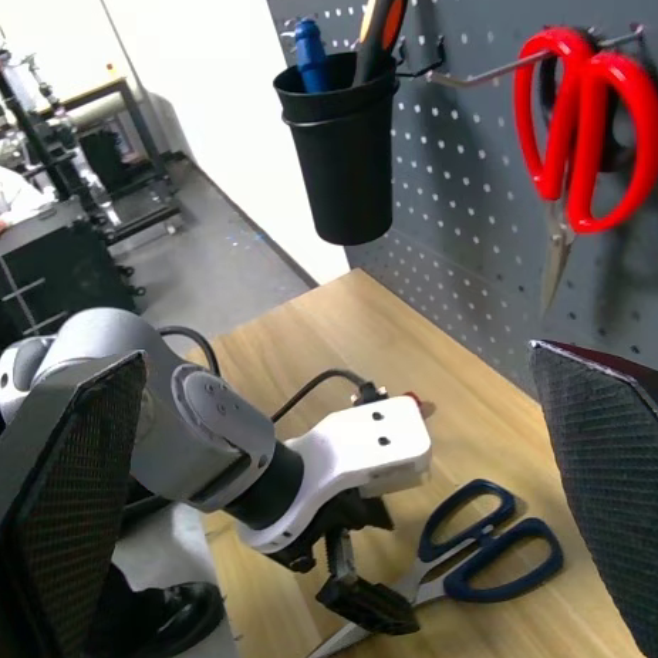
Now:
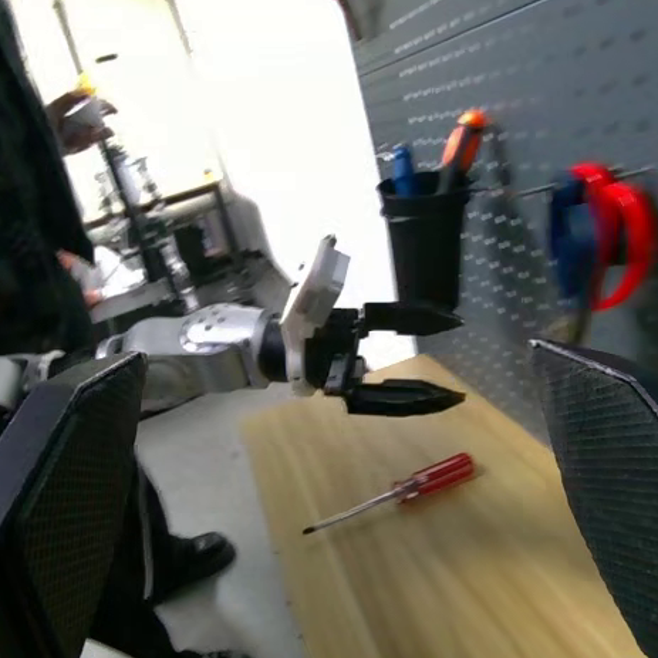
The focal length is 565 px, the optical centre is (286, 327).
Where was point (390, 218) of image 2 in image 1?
[295, 124]
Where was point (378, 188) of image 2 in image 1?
[277, 84]
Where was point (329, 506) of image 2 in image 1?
hidden
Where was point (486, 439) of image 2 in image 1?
[433, 369]
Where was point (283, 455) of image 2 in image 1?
hidden
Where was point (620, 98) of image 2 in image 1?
out of view
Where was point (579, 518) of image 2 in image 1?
on the gripper
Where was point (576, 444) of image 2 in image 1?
on the gripper
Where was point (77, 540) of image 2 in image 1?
on the gripper
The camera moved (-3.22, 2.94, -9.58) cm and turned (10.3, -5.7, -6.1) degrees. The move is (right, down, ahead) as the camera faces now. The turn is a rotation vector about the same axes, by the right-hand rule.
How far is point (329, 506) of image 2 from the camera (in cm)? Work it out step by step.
In image 1: hidden, so can't triangulate
Estimated depth ≈ 54.7 cm
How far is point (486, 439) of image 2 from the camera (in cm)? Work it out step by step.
In image 1: (433, 369)
Lens distortion: small
With the camera's turn undone = (433, 369) rotated by (-10.3, 5.7, 6.1) degrees = (490, 496)
Disparity in y = 496 - 439 = 57 px
Pixels from centre = 496 - 327 = 169 px
Depth = (focal length × move down - pixels from centre × move ahead) / disparity = (565 × 2.94 - 169 × (-9.58)) / 57 = (1661.1 - (-1619.02)) / 57 = 3280.12 / 57 = 57.5 cm
